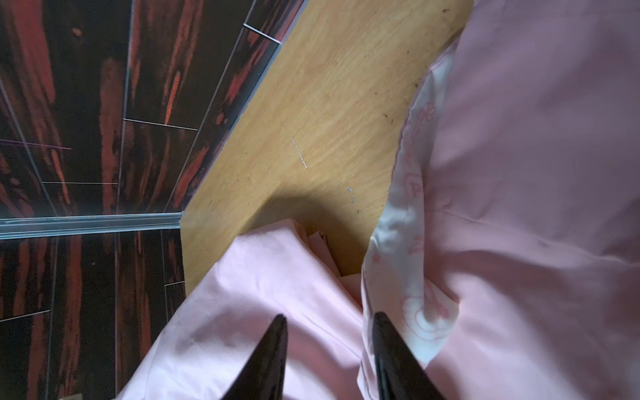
Operator: Tell me: the spot at (326, 164) or the spot at (269, 370), which is nearer the camera?
(1) the spot at (326, 164)
(2) the spot at (269, 370)
Robot: 2
Operator: How far is the spot at (100, 63) from me, looking through this camera?
(1) 0.50 m
(2) 0.29 m
(3) 0.17 m
Robot: 2
Operator: the spot at (128, 140) vs the spot at (424, 75), which is further away
(1) the spot at (424, 75)
(2) the spot at (128, 140)
Robot: 2
Operator: Which is nearest the camera out of the spot at (528, 30) and the spot at (314, 44)?
(1) the spot at (528, 30)
(2) the spot at (314, 44)
Robot: 1
Operator: Tell me the distance between the spot at (528, 30) and the spot at (100, 63).
(1) 0.44 m
(2) 0.83 m
Robot: 1
Operator: how far apart the spot at (314, 44) and the spot at (128, 140)
(1) 0.78 m
(2) 0.39 m
Robot: 2
